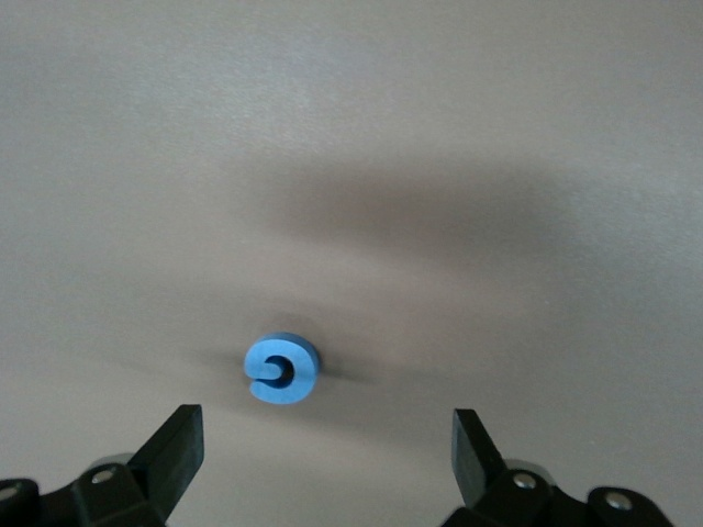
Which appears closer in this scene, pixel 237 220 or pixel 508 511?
pixel 508 511

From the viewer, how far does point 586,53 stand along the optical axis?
157 mm

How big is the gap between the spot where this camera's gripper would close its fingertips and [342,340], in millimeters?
40

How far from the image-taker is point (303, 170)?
17.3 cm

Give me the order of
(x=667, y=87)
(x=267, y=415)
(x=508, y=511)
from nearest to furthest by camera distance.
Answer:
1. (x=508, y=511)
2. (x=667, y=87)
3. (x=267, y=415)

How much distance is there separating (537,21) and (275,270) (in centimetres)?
14.0

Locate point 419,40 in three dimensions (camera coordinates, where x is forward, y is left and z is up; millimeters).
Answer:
(159, -24, 86)

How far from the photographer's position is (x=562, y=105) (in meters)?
0.16

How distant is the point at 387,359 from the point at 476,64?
126 millimetres

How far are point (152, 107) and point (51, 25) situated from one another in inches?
1.86

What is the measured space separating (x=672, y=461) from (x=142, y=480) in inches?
8.79

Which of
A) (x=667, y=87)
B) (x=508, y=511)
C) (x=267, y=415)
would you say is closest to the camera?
(x=508, y=511)

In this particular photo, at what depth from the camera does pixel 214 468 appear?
211 millimetres

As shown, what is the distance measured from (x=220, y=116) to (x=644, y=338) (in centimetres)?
20.1

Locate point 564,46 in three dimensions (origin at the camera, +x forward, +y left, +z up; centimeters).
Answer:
(15.7, -7.8, 8.3)

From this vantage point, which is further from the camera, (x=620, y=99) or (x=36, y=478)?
(x=36, y=478)

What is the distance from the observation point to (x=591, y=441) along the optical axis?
0.643ft

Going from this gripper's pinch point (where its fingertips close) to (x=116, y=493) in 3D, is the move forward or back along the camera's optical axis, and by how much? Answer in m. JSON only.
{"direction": "back", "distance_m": 0.067}

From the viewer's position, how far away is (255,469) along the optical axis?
21.0 centimetres

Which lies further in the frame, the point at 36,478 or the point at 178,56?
the point at 36,478

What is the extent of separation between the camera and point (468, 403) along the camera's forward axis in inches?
7.66

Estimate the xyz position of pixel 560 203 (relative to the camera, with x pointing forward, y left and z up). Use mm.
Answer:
(171, -83, 26)

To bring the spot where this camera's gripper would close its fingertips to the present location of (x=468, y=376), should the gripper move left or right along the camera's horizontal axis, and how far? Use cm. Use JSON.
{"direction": "right", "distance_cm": 6.1}

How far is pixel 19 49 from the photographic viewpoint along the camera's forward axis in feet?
0.55

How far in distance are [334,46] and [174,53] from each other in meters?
0.06

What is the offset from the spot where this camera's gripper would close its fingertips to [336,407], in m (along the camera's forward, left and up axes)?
(0.035, -0.002, -0.003)

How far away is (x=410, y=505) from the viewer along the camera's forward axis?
21.0cm
